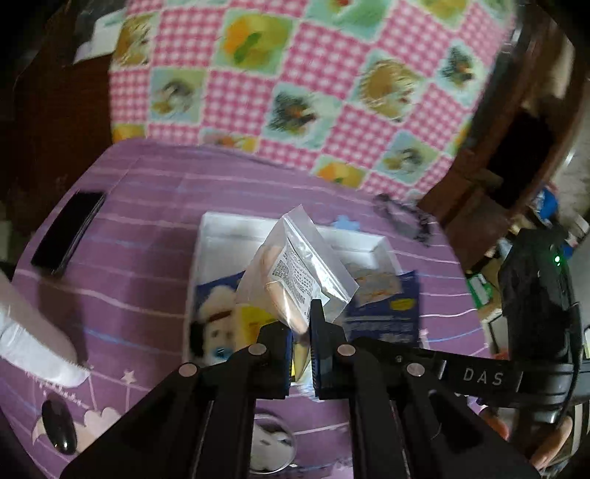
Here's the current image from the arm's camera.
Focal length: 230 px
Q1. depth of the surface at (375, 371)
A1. Roughly 6.2 centimetres.

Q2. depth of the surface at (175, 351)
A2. Roughly 17.9 centimetres.

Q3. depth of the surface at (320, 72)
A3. Roughly 29.3 centimetres.

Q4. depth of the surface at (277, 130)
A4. Roughly 38.9 centimetres.

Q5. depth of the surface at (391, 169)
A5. Roughly 45.6 centimetres.

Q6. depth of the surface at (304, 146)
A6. Roughly 41.8 centimetres.

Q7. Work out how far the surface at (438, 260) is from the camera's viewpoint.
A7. Roughly 42.0 centimetres.

